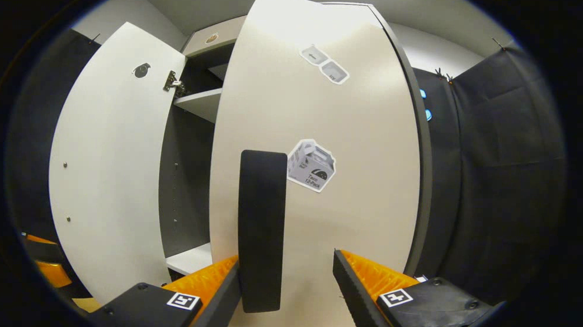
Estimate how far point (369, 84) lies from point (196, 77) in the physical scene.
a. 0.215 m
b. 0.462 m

b. 0.462 m

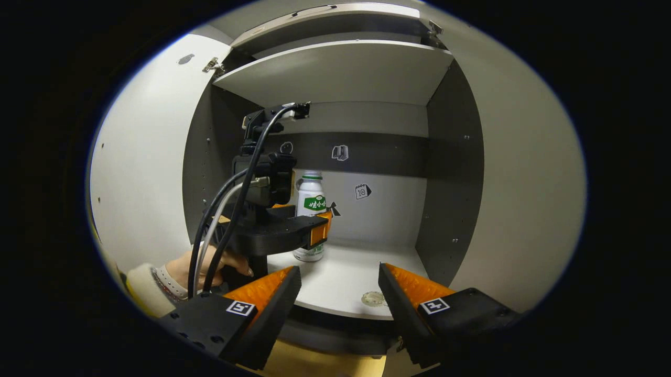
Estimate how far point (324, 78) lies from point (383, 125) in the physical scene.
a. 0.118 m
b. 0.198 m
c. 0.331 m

b. 0.198 m

